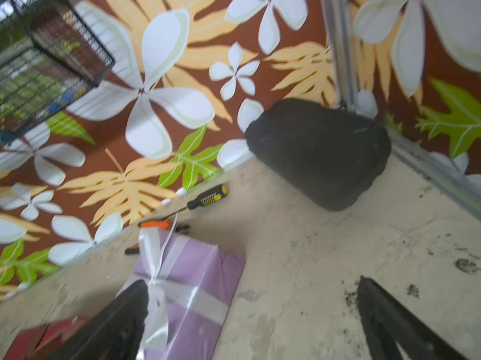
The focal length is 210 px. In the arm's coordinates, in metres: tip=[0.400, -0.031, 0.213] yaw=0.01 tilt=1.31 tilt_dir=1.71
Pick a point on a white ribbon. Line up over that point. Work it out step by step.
White ribbon: at (201, 302)
Where the gripper would land: below the image
Offset right in the image ~ -0.127 m
Offset up in the image ~ 0.046 m
Image right, in the arm's axes = (cos(yaw), sin(yaw)) = (cos(0.01), sin(0.01)) = (1.000, 0.010)
Image up, in the arm's axes = (-sin(yaw), cos(yaw)) = (-0.010, 1.000)
Move = offset right * image right + offset up * image up = -0.127 * (1.000, 0.010) + 0.046 * (-0.010, 1.000) = (-0.127, 0.045) m
Target = tip + move = (0.400, -0.031) + (-0.127, 0.045) = (0.273, 0.014) m
Distance to move = sqrt((-0.127)**2 + 0.045**2) = 0.135 m
Lined up already (within 0.02 m)? 0.135 >= 0.02, so no
